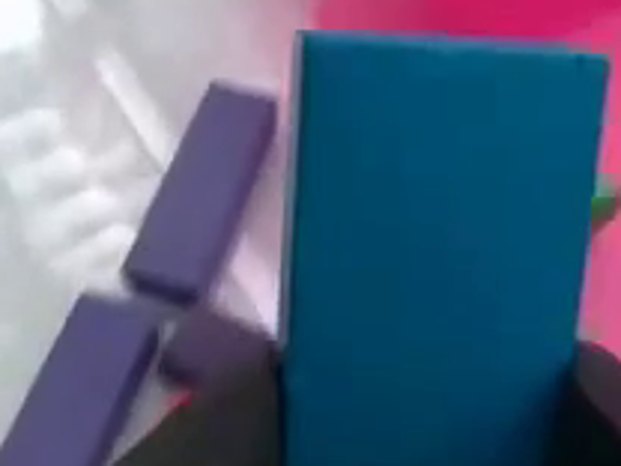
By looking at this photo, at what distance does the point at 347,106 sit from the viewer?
0.092m

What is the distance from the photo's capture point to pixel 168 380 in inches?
11.22

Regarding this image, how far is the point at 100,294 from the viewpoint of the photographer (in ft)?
0.934

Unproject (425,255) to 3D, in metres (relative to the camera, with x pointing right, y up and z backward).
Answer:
(0.011, -0.002, -0.096)

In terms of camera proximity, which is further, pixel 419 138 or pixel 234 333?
pixel 234 333

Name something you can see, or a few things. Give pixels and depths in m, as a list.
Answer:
- blue block (437,306): 0.097 m

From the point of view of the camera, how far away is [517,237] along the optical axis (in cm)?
9.7

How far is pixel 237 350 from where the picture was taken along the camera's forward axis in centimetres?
27.7

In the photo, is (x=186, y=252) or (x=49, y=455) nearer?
(x=49, y=455)

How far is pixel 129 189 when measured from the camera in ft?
1.055

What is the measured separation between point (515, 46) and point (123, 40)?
0.281 meters

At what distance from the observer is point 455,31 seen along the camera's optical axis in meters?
0.322

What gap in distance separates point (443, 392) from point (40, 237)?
234mm

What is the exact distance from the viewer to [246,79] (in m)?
0.347

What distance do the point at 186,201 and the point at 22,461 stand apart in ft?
0.302

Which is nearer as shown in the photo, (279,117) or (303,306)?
(303,306)

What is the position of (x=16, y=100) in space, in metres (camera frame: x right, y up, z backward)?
(-0.103, 0.046, -0.339)

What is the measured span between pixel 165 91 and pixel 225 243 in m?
0.071
